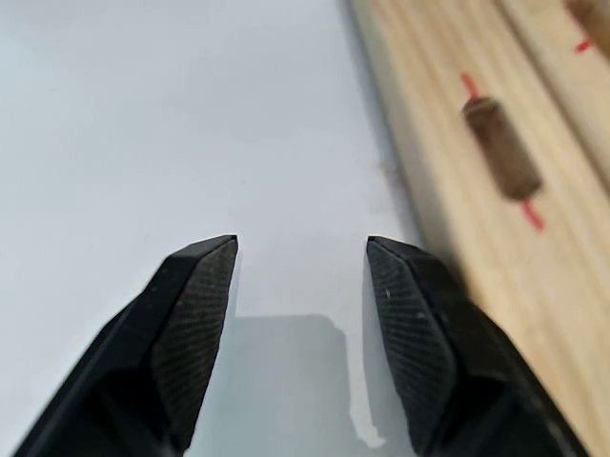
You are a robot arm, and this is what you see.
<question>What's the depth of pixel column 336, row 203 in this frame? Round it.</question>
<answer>Approx. 11 cm</answer>
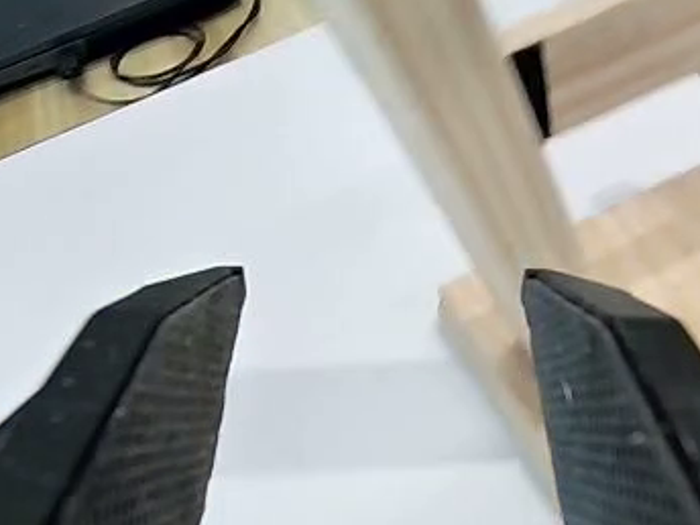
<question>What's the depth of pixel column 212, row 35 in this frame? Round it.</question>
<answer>Approx. 46 cm</answer>
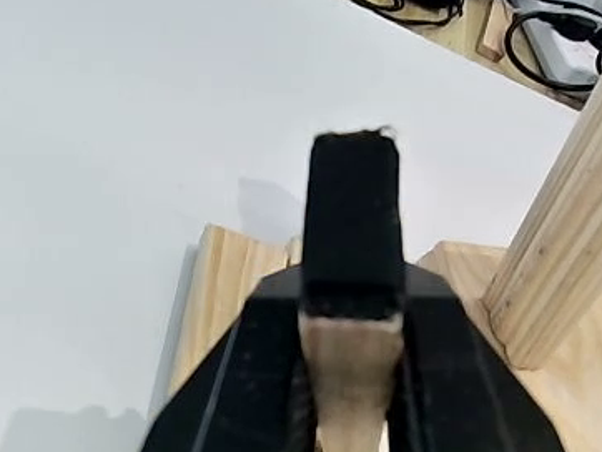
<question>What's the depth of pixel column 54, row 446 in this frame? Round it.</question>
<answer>Approx. 17 cm</answer>
